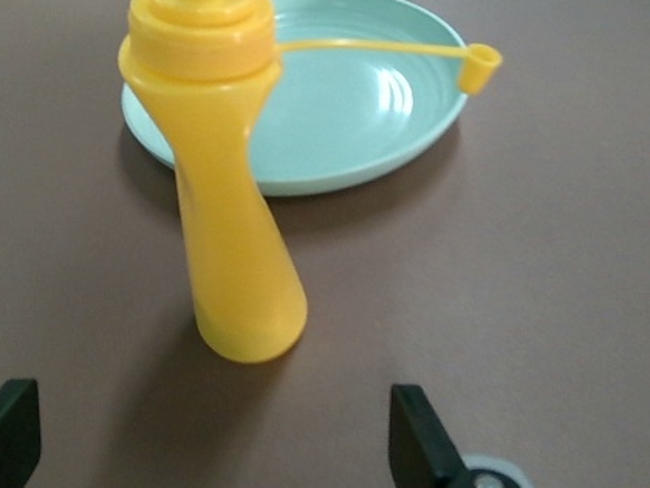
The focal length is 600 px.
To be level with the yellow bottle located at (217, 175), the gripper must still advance 9 mm.
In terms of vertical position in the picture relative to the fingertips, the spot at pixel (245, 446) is further down.
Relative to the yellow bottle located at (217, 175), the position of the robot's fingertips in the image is lower.
